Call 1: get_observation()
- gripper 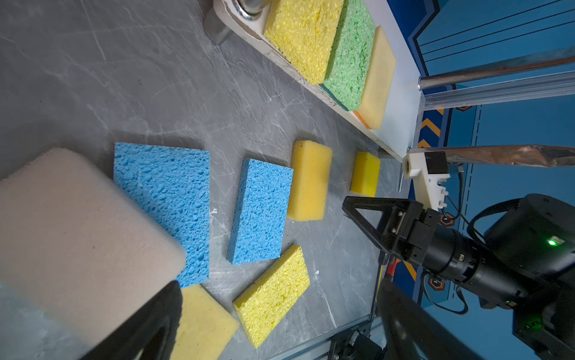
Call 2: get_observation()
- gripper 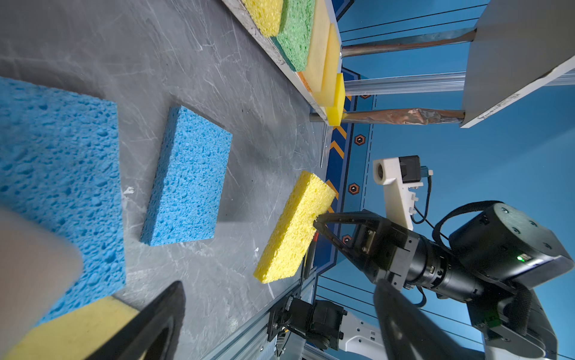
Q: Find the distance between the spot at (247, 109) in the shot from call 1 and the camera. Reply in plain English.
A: About 24.8 cm.
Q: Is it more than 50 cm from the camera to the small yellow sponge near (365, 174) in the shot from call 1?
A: No
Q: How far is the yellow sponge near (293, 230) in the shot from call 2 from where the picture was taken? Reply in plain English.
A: Approximately 22.9 cm.
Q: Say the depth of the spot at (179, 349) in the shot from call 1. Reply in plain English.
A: About 19.8 cm.
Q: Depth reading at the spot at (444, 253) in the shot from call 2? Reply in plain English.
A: It's about 24.5 cm away.
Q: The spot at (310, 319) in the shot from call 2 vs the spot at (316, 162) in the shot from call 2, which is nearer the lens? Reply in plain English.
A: The nearer one is the spot at (310, 319) in the shot from call 2.
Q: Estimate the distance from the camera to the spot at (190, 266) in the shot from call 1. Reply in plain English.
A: Estimated at 18.7 cm.
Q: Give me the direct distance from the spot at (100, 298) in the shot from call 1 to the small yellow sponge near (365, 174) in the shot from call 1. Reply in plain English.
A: roughly 42.2 cm
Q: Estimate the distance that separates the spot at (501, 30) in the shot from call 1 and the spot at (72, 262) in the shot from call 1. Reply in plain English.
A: 87.8 cm or so.
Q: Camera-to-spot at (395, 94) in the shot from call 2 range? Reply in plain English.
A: The depth is 82.9 cm.
